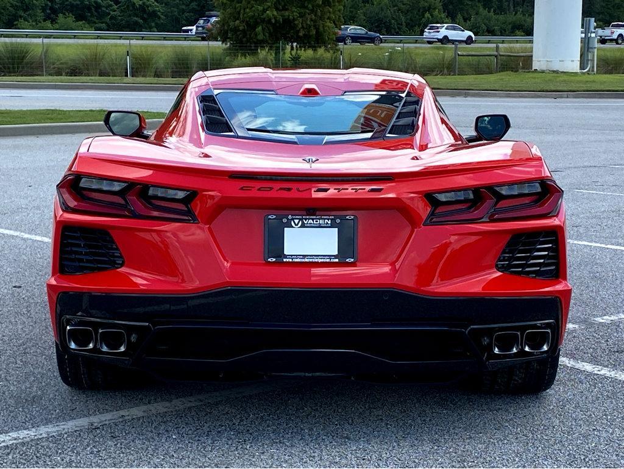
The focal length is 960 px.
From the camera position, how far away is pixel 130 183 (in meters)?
3.55

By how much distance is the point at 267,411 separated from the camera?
4.04 meters

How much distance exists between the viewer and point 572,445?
369 centimetres

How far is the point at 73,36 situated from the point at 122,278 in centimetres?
6066

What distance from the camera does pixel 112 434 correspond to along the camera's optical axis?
148 inches

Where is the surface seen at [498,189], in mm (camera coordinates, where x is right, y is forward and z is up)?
(694, 3588, 168)

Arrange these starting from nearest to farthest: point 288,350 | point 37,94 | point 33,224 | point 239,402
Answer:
point 288,350 < point 239,402 < point 33,224 < point 37,94

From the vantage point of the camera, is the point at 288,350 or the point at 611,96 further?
the point at 611,96

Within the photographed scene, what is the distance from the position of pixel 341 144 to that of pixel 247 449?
131 centimetres

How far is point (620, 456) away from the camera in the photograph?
358 cm

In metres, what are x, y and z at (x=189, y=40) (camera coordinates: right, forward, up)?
(-8.13, 63.72, 12.84)

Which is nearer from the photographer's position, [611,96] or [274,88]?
[274,88]

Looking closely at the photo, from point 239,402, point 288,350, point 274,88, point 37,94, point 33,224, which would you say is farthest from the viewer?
point 37,94

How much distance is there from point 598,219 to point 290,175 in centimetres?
601

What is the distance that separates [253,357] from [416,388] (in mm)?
1149

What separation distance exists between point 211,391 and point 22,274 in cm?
270

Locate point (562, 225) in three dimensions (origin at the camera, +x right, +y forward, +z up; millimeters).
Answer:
(961, 3693, 35)

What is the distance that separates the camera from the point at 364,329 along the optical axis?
345cm

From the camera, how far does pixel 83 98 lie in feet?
83.3

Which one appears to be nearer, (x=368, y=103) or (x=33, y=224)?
(x=368, y=103)

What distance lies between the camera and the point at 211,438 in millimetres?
3729

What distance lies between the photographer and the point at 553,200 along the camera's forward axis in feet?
12.0

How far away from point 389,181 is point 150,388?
1561 mm
